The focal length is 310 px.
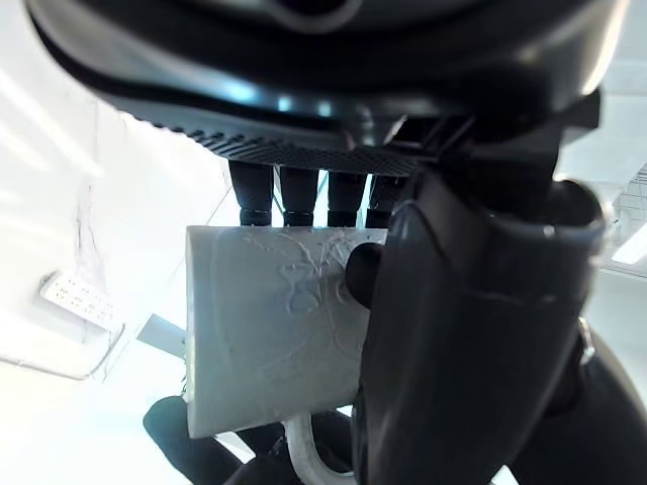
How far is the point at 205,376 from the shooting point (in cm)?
8.8

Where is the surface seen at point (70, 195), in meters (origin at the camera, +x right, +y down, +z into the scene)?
(-0.547, -0.123, 0.624)

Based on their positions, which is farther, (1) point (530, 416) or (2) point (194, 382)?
(2) point (194, 382)

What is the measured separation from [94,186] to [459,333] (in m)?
0.85

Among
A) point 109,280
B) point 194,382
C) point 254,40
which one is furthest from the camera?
point 109,280

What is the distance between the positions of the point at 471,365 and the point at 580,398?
0.03m

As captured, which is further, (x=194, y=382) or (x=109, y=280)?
(x=109, y=280)

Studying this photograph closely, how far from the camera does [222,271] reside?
0.09 meters

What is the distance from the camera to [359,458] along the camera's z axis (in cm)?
7.8

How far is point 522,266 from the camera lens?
48 mm

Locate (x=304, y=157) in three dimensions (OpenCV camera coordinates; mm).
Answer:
(-8, -23, 70)

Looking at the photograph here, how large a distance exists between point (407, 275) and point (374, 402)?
1.27 inches

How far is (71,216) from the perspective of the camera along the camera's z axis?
63.7 centimetres

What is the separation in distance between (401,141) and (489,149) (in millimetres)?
15

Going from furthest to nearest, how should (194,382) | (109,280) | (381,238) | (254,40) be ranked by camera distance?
(109,280)
(381,238)
(194,382)
(254,40)

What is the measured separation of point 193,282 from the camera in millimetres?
89

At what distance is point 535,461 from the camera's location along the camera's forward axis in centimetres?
6.1

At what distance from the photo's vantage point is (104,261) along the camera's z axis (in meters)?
0.75

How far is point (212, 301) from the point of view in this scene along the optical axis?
90 millimetres

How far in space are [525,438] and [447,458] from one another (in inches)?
0.62

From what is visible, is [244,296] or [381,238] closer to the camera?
[244,296]

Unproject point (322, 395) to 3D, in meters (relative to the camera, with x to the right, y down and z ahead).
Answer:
(-0.004, 0.043, 0.094)

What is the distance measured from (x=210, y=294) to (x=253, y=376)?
27 millimetres
